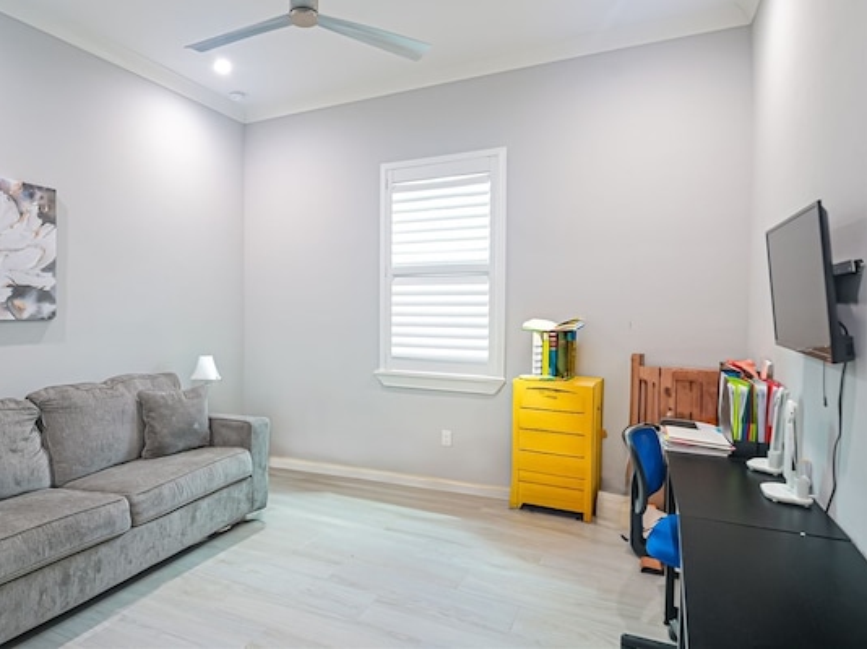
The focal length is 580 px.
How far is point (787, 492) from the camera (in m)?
1.973
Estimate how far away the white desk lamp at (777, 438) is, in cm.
230.5
